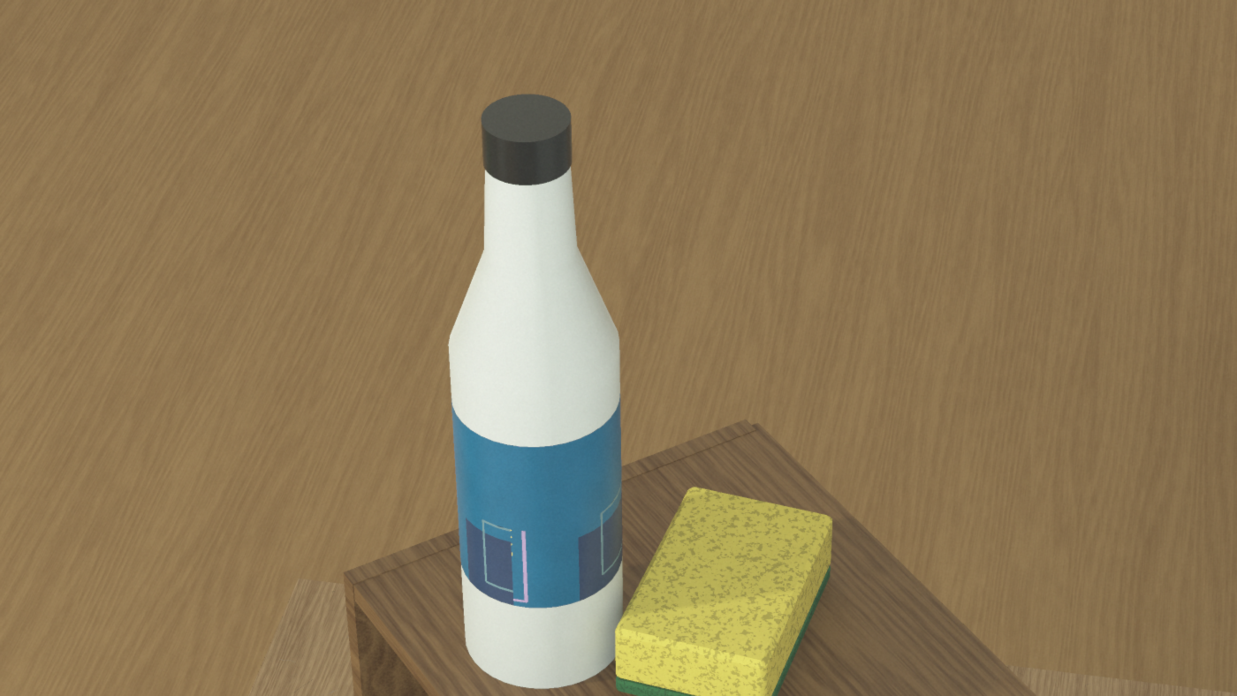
At what distance from the camera does the bottle near (536, 419) appear? Answer in a sentence.
From the viewpoint of this photo, the bottle near (536, 419) is 39.7 inches away.
At what distance from the camera does the sponge near (724, 599) appear? Answer in a sentence.
From the viewpoint of this photo, the sponge near (724, 599) is 42.4 inches away.
At what distance from the camera does the spot at (667, 677) appear? Answer in a sentence.
From the viewpoint of this photo, the spot at (667, 677) is 42.1 inches away.
At what distance from the camera does the spot at (761, 667) appear? Answer in a sentence.
From the viewpoint of this photo, the spot at (761, 667) is 41.3 inches away.
At what distance from the camera does the spot at (762, 54) appear? Answer in a sentence.
From the viewpoint of this photo, the spot at (762, 54) is 162.3 inches away.
At what distance from the camera does the spot at (479, 229) appear? Answer in a sentence.
From the viewpoint of this photo, the spot at (479, 229) is 148.8 inches away.
please estimate depth for the spot at (921, 618)
Answer in a sentence.
The spot at (921, 618) appears at a camera distance of 43.8 inches.
At what distance from the camera does the spot at (589, 587) appear? Answer in a sentence.
The range from the camera to the spot at (589, 587) is 41.8 inches.
